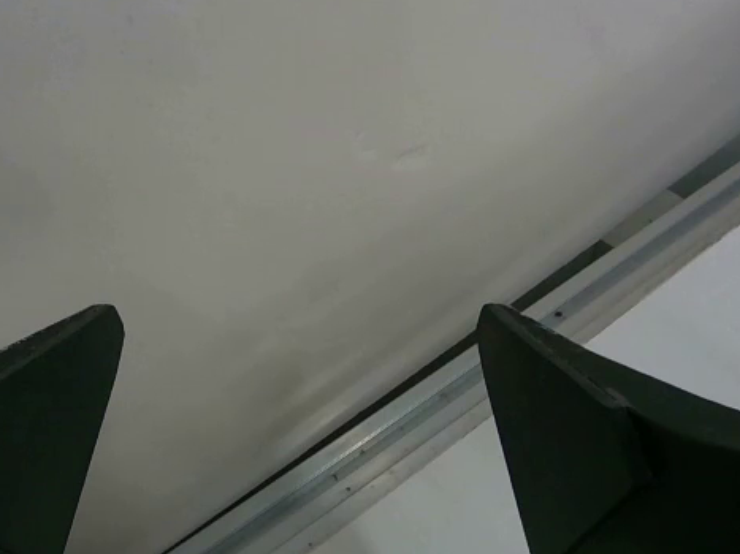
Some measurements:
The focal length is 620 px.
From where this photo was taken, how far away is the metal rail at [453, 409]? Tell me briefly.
Looks like 285 mm.

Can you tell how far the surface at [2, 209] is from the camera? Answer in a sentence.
I'd say 148 mm.

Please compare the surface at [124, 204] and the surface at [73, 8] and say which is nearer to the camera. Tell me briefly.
The surface at [73, 8], by the look of it.

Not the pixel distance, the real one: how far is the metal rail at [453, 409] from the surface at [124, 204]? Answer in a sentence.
That's roughly 176 mm.

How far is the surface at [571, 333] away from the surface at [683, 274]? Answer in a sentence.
They're about 66 mm apart.

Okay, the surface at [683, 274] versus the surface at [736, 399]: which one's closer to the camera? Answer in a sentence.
The surface at [736, 399] is the nearer one.

